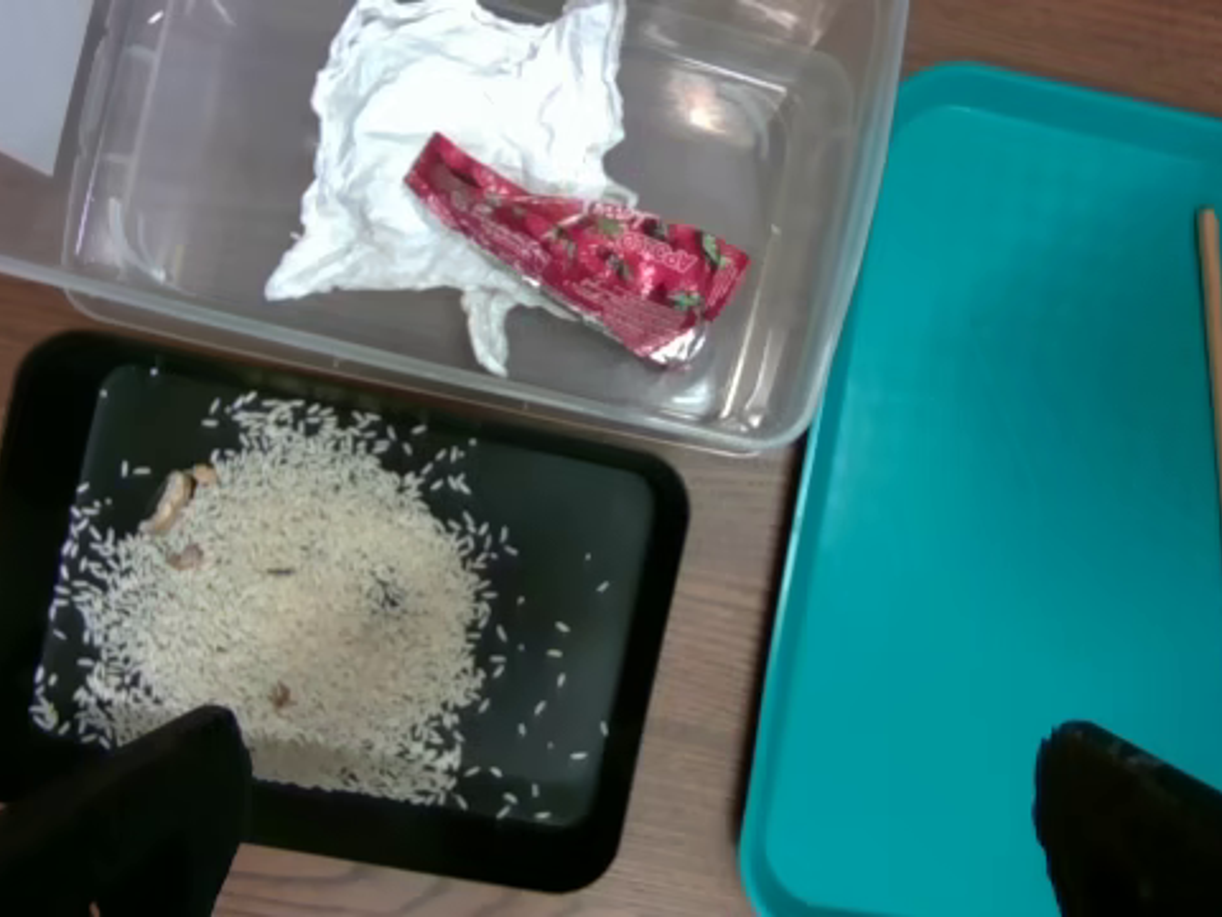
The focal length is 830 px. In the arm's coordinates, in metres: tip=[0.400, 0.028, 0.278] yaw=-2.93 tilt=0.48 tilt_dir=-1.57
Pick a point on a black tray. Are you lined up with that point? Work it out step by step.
Black tray: at (589, 500)
Going straight down, the gripper lands at: (578, 543)
Error right in the image ≈ 0.004 m
Error up in the image ≈ 0.020 m
Image right, in the arm's axes = (cos(yaw), sin(yaw)) = (cos(-2.93), sin(-2.93)) = (-0.978, -0.210)
Image up, in the arm's axes = (-sin(yaw), cos(yaw)) = (0.210, -0.978)
Move = error right × image right + error up × image up = 0.004 × (-0.978, -0.210) + 0.020 × (0.210, -0.978) = (0.000, -0.020) m
Target = tip + move = (0.400, 0.028) + (0.000, -0.020) = (0.400, 0.008) m
Distance to move = √(0.000² + (-0.020)²) = 0.02000 m
Lined up (within 0.02 m)? 0.02000 ≥ 0.02, so no
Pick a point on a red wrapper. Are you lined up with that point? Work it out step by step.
Red wrapper: at (647, 276)
Going straight down, the gripper lands at: (578, 543)
Error right in the image ≈ 0.025 m
Error up in the image ≈ 0.112 m
Image right, in the arm's axes = (cos(yaw), sin(yaw)) = (cos(-2.93), sin(-2.93)) = (-0.978, -0.210)
Image up, in the arm's axes = (-sin(yaw), cos(yaw)) = (0.210, -0.978)
Move = error right × image right + error up × image up = 0.025 × (-0.978, -0.210) + 0.112 × (0.210, -0.978) = (-0.001, -0.115) m
Target = tip + move = (0.400, 0.028) + (-0.001, -0.115) = (0.399, -0.087) m
Distance to move = √((-0.001)² + (-0.115)²) = 0.115 m
Lined up (within 0.02 m)? 0.115 ≥ 0.02, so no
